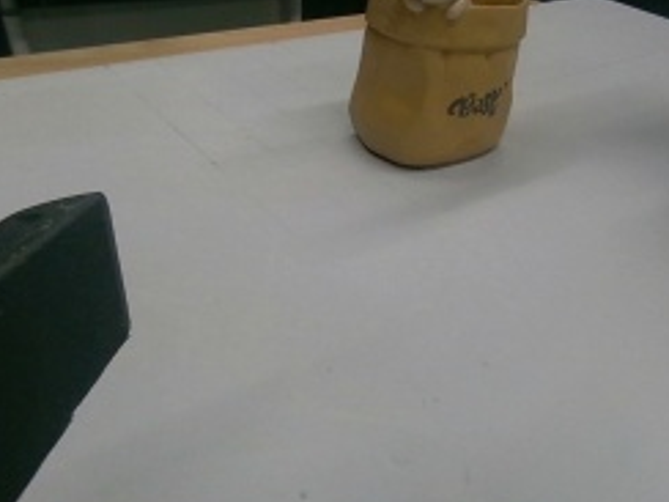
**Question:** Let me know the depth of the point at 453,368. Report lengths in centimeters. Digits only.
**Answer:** 18.8

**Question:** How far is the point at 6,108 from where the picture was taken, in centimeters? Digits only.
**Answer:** 33.4

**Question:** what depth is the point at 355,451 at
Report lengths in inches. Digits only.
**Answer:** 6.4

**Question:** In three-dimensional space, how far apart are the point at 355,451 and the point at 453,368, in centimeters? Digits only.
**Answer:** 4.4

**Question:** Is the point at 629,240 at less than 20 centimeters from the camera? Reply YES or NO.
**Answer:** NO.

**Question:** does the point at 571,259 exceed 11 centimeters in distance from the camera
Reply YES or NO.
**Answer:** YES.

